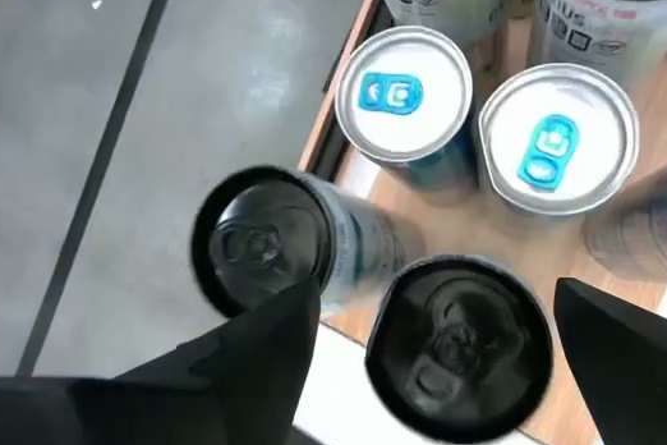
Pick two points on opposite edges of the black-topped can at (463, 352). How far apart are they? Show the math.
Physical size ≈ 5.1 cm
Endpoints: (380, 310), (543, 392)
Size in the image = √((543 − 380)² + (392 − 310)²) = 182 px
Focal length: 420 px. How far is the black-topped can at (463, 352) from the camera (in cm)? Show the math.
Depth = focal length × physical size ÷ size in the image = 420 × 5.1 ÷ 182 = 11.8 cm
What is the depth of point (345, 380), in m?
0.333
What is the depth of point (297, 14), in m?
1.318
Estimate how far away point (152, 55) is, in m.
1.429
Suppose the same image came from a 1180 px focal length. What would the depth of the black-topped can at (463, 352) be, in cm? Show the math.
Depth = focal length × physical size ÷ size in the image = 1180 × 5.1 ÷ 182 = 33.1 cm
